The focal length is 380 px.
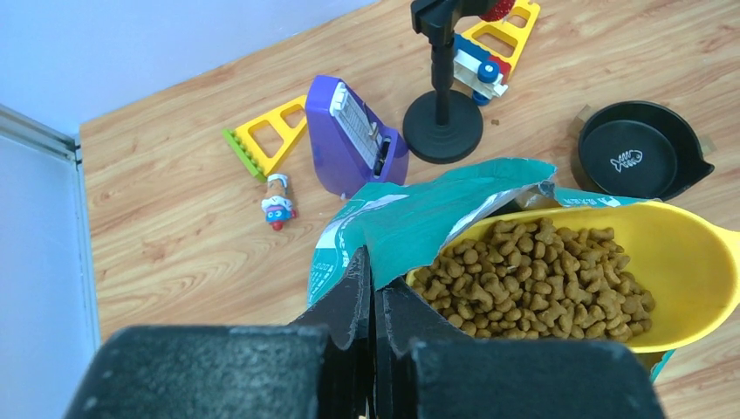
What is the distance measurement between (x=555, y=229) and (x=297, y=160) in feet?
1.48

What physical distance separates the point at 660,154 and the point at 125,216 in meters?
0.75

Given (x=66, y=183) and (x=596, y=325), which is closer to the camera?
(x=596, y=325)

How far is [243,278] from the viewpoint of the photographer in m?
0.52

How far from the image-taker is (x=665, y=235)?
148 mm

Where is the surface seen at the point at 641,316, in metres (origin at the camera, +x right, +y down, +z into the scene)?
(0.104, 0.040, 0.146)

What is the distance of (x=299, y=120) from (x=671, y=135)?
0.48 m

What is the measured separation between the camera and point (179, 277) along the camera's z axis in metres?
0.54

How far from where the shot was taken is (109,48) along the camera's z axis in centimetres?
53.5

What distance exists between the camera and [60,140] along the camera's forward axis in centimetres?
64.2

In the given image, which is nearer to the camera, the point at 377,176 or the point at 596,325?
the point at 596,325

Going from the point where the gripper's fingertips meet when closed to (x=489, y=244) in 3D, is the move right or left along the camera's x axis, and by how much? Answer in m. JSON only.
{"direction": "right", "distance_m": 0.048}

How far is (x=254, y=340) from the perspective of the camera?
0.111ft

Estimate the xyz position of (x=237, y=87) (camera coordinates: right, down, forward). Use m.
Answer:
(-0.225, -0.202, 0.607)

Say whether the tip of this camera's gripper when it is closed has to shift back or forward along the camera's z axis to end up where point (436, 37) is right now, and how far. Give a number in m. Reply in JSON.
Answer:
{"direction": "forward", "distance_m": 0.178}

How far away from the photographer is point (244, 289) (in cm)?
51.8

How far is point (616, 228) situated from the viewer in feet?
0.52

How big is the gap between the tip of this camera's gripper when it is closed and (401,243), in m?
0.04

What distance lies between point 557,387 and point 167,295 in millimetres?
602

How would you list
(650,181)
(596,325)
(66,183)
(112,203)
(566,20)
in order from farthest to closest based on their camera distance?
1. (66,183)
2. (112,203)
3. (566,20)
4. (650,181)
5. (596,325)

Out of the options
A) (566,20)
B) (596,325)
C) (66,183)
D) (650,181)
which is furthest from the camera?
(66,183)

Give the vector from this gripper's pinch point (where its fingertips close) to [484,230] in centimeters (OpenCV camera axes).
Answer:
(4.6, -1.0, 0.8)

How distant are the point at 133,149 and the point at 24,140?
0.17 m

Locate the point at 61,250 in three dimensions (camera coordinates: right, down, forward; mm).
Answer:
(-501, 59, 593)

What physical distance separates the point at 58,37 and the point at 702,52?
85.8cm

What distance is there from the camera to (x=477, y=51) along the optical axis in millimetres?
503
